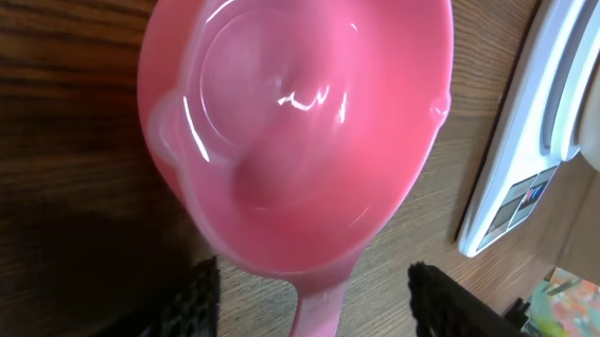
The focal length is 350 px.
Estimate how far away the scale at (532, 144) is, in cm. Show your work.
Actual size ≈ 4.3 cm
Opposite edges: (508, 94), (578, 119)
Apparent size = √((578 - 508)² + (119 - 94)²) = 74 px
Distance = focal length × actual size / apparent size = 350 × 4.3 / 74 = 20.3 cm
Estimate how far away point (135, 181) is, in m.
0.08
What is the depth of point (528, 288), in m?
0.68
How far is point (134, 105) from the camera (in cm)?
7.1
